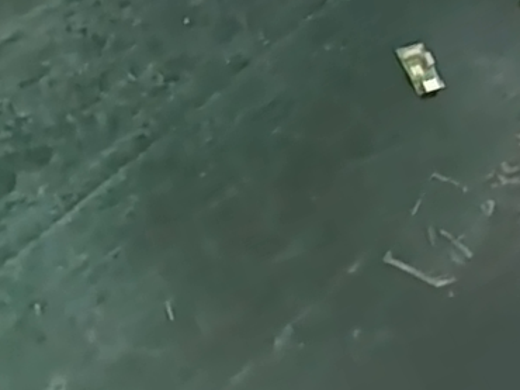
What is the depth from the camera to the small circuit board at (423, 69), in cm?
44.5
